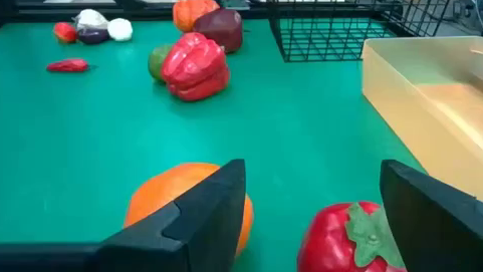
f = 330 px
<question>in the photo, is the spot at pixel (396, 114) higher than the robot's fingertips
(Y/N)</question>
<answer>Y</answer>
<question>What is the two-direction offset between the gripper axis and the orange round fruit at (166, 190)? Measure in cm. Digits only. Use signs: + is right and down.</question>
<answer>(-8.1, 4.5)</answer>
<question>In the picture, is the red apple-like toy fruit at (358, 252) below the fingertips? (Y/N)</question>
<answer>Y</answer>
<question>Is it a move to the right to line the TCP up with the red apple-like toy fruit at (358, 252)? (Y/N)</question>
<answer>Y</answer>
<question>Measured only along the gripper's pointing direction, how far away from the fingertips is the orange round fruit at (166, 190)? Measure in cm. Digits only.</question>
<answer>6.3</answer>
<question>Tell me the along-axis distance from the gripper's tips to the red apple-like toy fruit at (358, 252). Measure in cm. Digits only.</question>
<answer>3.0</answer>
